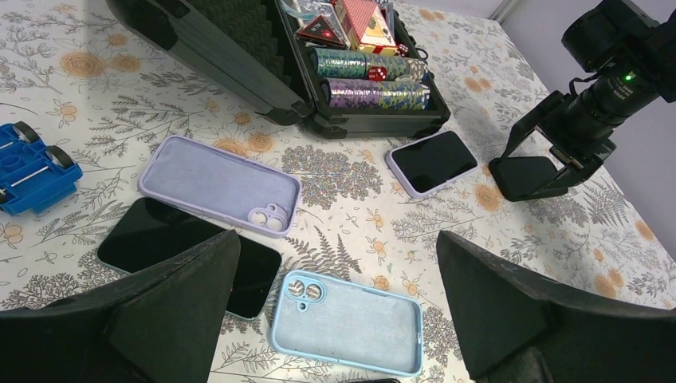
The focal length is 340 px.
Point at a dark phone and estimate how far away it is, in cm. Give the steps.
Pixel: (438, 159)
Opposite edges: (424, 139), (445, 181)
Span in pixels = √((445 − 424)² + (181 − 139)²) = 47 px
Real span ≈ 7.0 cm
Depth = focal length × real span / span in pixels = 340 × 7.0 / 47 = 50.6 cm
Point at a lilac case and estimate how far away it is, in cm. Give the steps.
Pixel: (200, 179)
Opposite edges: (150, 161), (295, 212)
Span in pixels = √((295 − 150)² + (212 − 161)²) = 154 px
Real span ≈ 15.3 cm
Depth = focal length × real span / span in pixels = 340 × 15.3 / 154 = 33.8 cm
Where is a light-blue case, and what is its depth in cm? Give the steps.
Pixel: (348, 323)
Opposite edges: (343, 363), (358, 285)
Span in pixels = √((358 − 343)² + (363 − 285)²) = 79 px
Real span ≈ 7.4 cm
Depth = focal length × real span / span in pixels = 340 × 7.4 / 79 = 31.8 cm
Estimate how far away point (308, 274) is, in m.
0.33
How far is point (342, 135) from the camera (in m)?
0.43
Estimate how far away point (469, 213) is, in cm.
47.5
